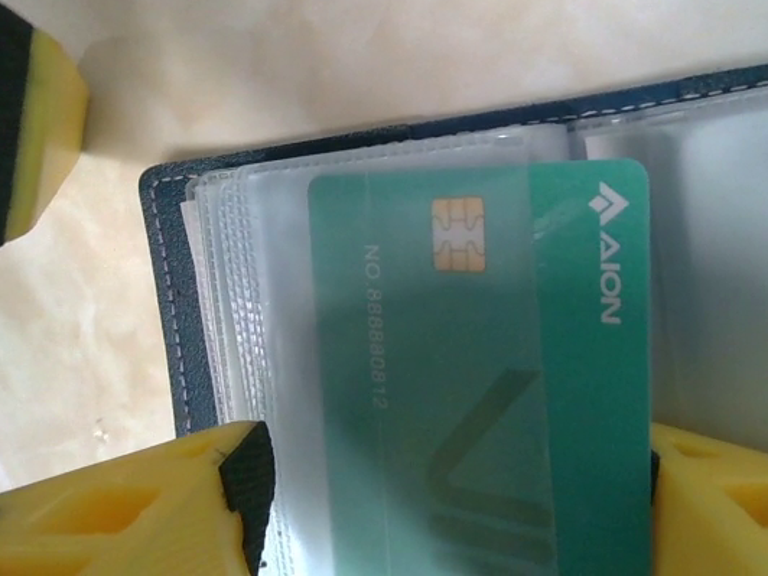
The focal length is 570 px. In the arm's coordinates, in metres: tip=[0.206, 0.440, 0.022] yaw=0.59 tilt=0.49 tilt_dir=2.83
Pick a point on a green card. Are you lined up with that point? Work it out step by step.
Green card: pixel (555, 318)
Where the gripper would land: (442, 450)
Offset right in the picture ≈ 0.019 m
Offset up in the picture ≈ 0.025 m
Picture right, in the arm's axes = (cos(yaw), sin(yaw)) = (cos(0.59), sin(0.59)) = (0.831, 0.556)
Picture up, in the arm's axes = (-sin(yaw), cos(yaw)) = (-0.556, 0.831)
Move = offset right × picture right + offset up × picture up = 0.019 × (0.831, 0.556) + 0.025 × (-0.556, 0.831) = (0.002, 0.031) m
Target = tip + move = (0.206, 0.440) + (0.002, 0.031) = (0.208, 0.471) m
Length of the move = √(0.002² + 0.031²) = 0.031 m
Lined up (within 0.02 m)? 0.031 ≥ 0.02, so no
